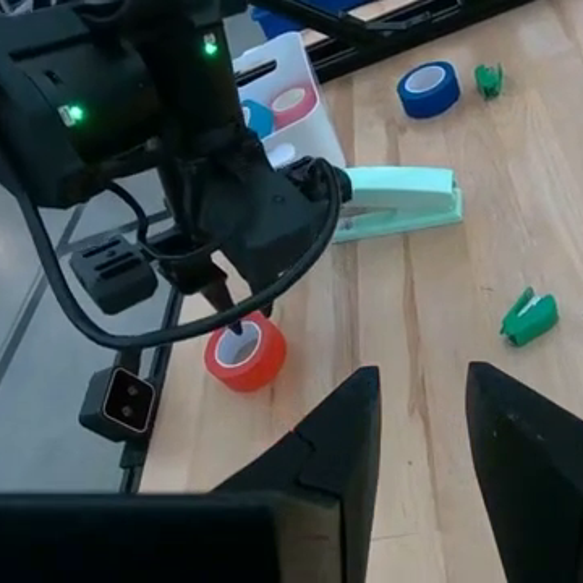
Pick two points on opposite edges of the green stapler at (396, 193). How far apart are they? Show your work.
Actual size ≈ 5.6 cm
Endpoints: (394, 166), (399, 232)
Size in the image = √((399 - 394)² + (232 - 166)²) = 66 px
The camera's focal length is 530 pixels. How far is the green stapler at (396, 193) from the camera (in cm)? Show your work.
Depth = focal length × actual size / size in the image = 530 × 5.6 / 66 = 45.0 cm
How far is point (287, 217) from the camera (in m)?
0.277
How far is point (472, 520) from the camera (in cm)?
29.5
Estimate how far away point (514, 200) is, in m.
0.424
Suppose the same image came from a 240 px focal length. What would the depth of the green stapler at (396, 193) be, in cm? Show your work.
Depth = focal length × actual size / size in the image = 240 × 5.6 / 66 = 20.4 cm
